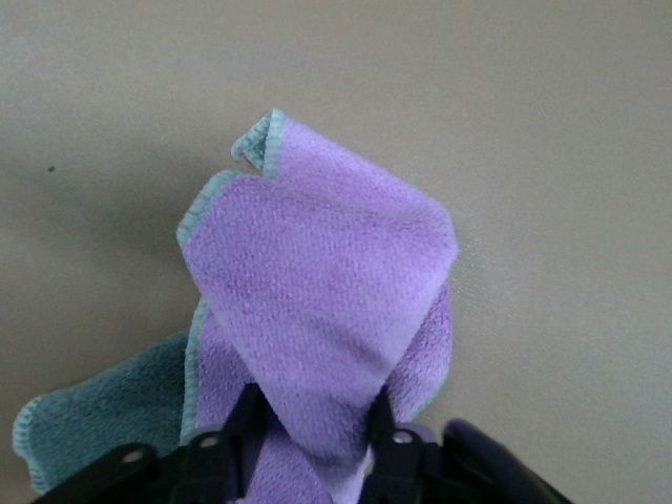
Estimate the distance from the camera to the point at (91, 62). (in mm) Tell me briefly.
Close to 148 mm.
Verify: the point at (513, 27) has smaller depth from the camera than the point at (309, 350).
no
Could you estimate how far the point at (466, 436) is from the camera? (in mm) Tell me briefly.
115 mm, roughly.
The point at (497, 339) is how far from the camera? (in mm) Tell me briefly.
It's about 168 mm away.
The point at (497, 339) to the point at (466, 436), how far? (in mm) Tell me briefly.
About 63 mm apart.
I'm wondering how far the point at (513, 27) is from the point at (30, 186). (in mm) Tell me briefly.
approx 195 mm
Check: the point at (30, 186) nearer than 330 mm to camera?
yes
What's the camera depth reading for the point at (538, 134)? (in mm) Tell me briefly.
Roughly 164 mm from the viewpoint.
